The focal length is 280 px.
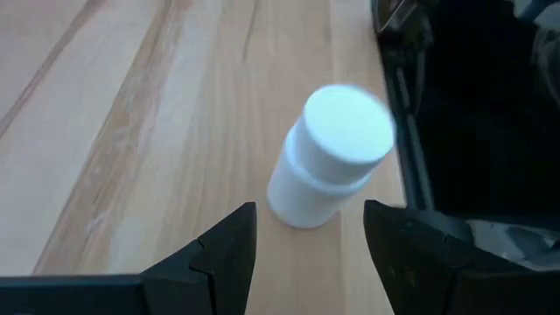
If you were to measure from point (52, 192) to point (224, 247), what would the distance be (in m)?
0.124

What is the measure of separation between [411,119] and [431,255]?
182 mm

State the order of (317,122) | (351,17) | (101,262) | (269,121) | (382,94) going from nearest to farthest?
1. (317,122)
2. (101,262)
3. (269,121)
4. (382,94)
5. (351,17)

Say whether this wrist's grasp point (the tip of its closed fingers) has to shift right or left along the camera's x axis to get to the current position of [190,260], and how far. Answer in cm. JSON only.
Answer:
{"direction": "left", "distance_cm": 3.1}

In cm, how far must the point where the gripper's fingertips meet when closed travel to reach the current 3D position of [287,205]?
3.2

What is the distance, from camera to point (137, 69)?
18.9 centimetres

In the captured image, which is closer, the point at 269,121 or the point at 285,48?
the point at 269,121

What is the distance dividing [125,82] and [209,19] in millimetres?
90

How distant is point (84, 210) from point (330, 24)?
0.241 metres

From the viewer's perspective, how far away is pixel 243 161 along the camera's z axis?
17.3cm

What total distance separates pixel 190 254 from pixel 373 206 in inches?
2.49

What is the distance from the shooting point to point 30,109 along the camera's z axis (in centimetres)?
15.9

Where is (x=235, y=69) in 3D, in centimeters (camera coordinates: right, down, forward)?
(-3.4, -6.7, 20.8)

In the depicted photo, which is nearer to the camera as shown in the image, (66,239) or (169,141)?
(66,239)

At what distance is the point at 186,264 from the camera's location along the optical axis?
2.41 inches

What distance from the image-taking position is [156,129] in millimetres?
171

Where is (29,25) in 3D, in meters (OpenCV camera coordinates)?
(-0.168, -0.089, 0.186)

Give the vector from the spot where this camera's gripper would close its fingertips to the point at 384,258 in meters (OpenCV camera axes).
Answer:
(0.022, 0.012, -0.021)

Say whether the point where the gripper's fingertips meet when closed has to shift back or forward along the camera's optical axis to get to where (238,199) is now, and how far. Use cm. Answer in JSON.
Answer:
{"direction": "forward", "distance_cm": 5.2}

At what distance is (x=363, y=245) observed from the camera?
16.4 cm

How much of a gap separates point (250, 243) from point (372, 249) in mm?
43

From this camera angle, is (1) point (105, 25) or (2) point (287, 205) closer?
(2) point (287, 205)

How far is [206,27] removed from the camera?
0.224 metres

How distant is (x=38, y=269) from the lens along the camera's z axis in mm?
125

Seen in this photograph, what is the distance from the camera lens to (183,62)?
20.0 centimetres

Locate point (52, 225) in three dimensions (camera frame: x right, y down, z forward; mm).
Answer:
(-110, 31, 134)

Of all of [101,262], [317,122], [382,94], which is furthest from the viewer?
[382,94]
